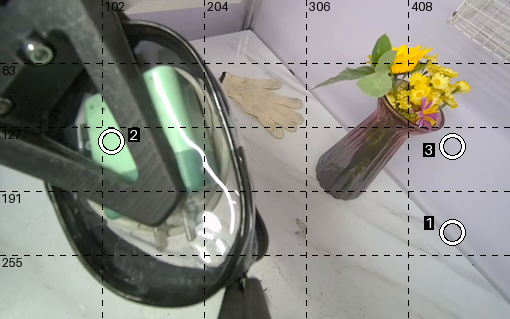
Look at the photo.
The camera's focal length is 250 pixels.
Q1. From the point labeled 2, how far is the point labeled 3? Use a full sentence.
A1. In the real scene, the point labeled 2 and the point labeled 3 are separated by 61 cm, point to point.

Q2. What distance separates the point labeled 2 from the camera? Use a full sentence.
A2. The point labeled 2 has a depth from the camera of 8 cm.

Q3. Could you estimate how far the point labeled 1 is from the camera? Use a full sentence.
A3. The point labeled 1 is at a depth of 56 cm.

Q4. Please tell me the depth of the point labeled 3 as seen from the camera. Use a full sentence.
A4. From where the picture was taken, the point labeled 3 is about 51 cm away.

